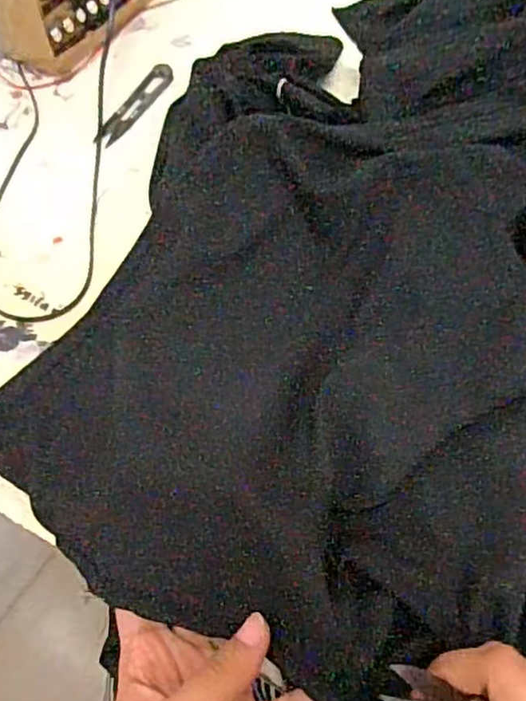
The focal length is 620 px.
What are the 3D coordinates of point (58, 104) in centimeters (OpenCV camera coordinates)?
(-19.5, -23.1, 63.3)

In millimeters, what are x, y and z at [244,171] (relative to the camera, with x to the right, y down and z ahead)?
(-13, -126, 469)

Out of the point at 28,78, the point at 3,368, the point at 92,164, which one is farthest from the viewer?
the point at 28,78

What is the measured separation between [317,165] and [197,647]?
0.34 meters

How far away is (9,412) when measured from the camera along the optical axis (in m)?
0.43

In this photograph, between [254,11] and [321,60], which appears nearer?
[321,60]

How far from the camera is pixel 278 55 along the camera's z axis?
0.58 meters

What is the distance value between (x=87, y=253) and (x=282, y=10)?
0.36 meters

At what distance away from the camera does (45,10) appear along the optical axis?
0.63 m

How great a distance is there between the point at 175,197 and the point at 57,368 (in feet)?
0.51

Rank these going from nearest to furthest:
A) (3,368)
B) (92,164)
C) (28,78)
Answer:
(3,368), (92,164), (28,78)

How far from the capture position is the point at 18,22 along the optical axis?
648mm

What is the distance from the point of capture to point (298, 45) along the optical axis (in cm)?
60.3

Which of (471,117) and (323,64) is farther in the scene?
(323,64)

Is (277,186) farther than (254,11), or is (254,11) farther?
(254,11)

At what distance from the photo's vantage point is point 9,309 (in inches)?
19.51

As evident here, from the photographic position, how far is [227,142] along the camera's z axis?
477 millimetres

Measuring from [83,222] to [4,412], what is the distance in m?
0.19

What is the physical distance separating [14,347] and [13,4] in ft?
1.20

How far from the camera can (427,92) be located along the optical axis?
52.8 cm

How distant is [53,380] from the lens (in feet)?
1.43

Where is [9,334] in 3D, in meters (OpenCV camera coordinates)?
(-0.194, -0.009, 0.482)

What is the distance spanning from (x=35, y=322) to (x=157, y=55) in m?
0.33
